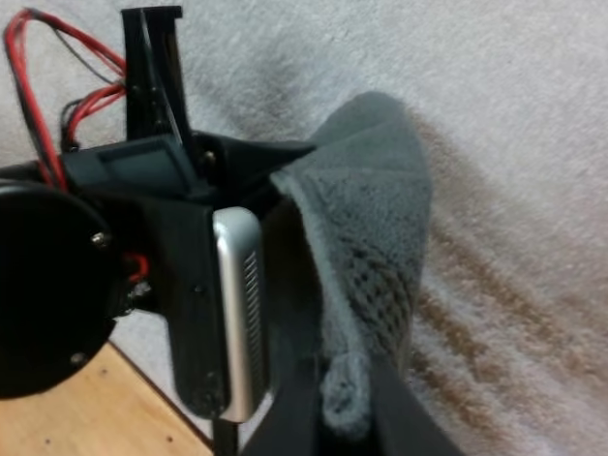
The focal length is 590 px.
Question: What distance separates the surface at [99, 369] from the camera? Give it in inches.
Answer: 16.0 inches

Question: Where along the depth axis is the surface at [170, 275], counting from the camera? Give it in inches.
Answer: 7.0 inches

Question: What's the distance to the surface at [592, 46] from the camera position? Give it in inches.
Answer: 14.7 inches

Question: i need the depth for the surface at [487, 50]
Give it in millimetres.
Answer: 395 millimetres

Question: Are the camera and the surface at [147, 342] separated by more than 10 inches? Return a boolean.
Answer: true

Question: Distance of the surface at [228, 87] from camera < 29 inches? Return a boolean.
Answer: true

